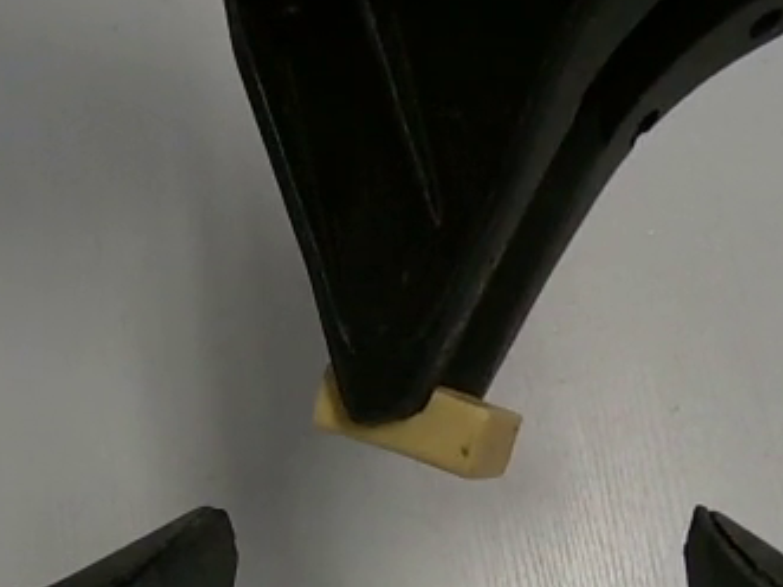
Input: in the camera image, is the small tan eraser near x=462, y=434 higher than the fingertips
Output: yes
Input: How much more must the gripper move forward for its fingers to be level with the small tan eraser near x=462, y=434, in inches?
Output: 0.7
